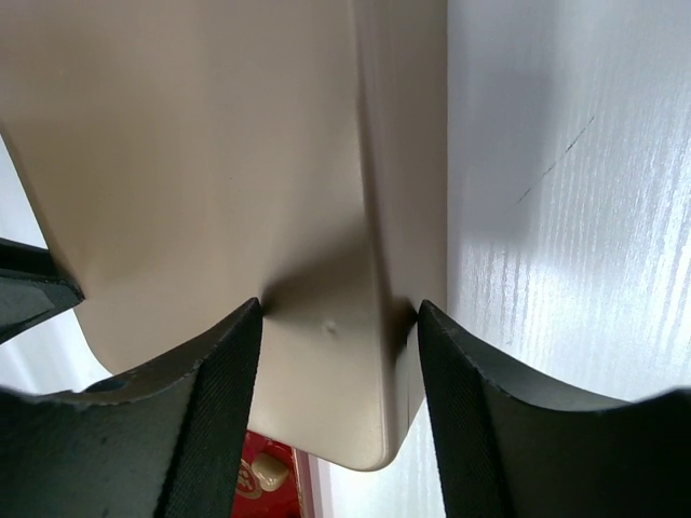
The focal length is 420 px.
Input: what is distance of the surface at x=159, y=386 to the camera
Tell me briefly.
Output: The camera sees the surface at x=159, y=386 at a depth of 7.3 centimeters.
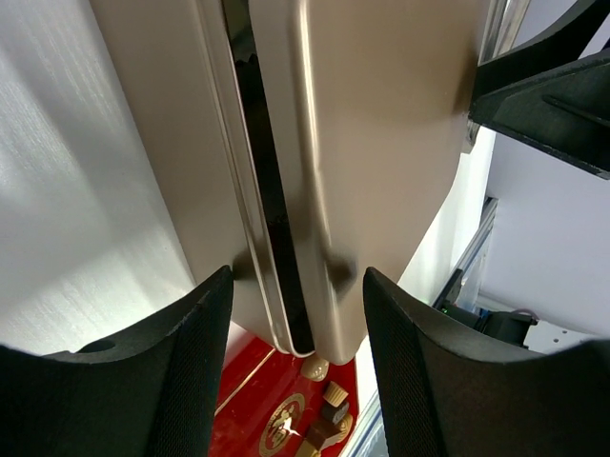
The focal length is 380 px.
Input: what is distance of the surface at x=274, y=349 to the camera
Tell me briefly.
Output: The camera sees the surface at x=274, y=349 at a depth of 25.8 centimeters.
